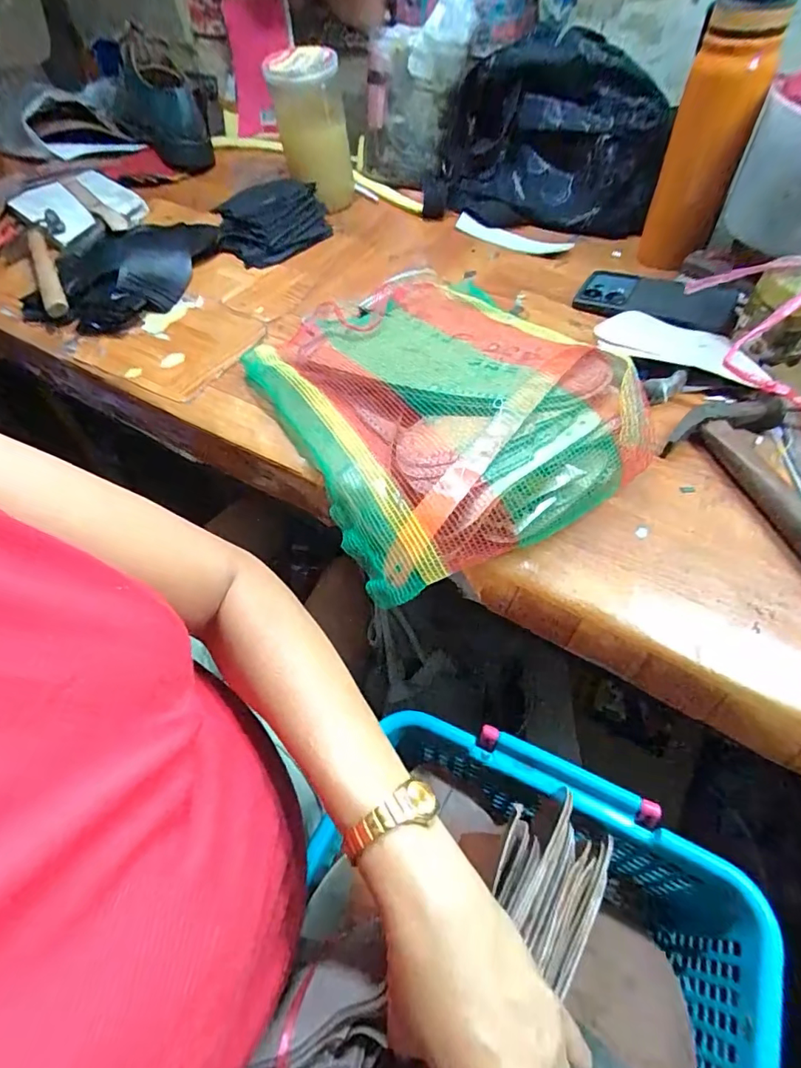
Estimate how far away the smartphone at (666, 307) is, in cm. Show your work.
Edge pixels: (577, 291), (737, 316)
Actual size across the line of sight ≈ 18.3 cm
Apparent size = √((737 − 577)² + (316 − 291)²) = 162 px
Focal length ≈ 490 px
Depth = focal length × actual size ÷ apparent size = 490 × 18.3 ÷ 162 = 55.4 cm
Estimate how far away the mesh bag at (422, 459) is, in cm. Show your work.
Edge pixels: (330, 516), (629, 360)
Actual size across the line of sight ≈ 31.4 cm
Apparent size = √((629 − 330)² + (516 − 360)²) = 337 px
Depth = focal length × actual size ÷ apparent size = 490 × 31.4 ÷ 337 = 45.7 cm
